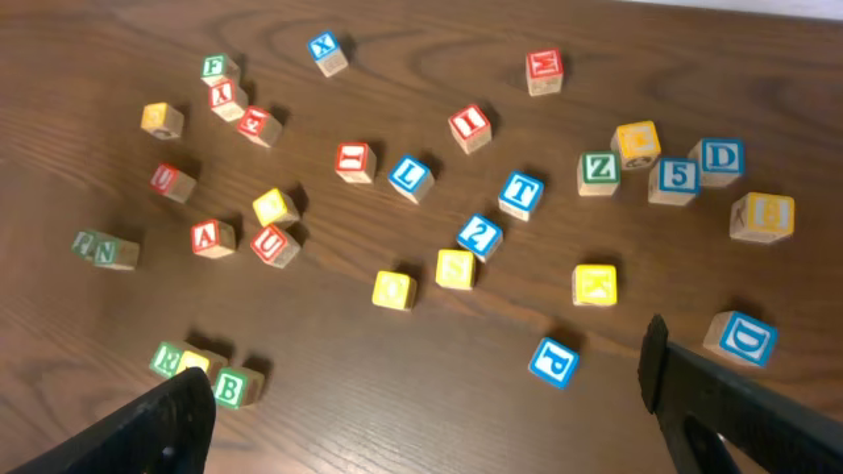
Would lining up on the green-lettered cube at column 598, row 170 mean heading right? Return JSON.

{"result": true}

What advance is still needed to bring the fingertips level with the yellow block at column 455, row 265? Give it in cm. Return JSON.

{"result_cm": 25.4}

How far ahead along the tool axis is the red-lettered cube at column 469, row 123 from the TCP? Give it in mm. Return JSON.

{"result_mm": 336}

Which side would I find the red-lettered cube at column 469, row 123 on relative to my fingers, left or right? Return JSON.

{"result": "right"}

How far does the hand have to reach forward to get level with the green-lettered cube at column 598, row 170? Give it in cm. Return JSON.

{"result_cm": 28.2}

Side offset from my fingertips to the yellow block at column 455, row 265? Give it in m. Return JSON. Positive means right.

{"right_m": 0.030}

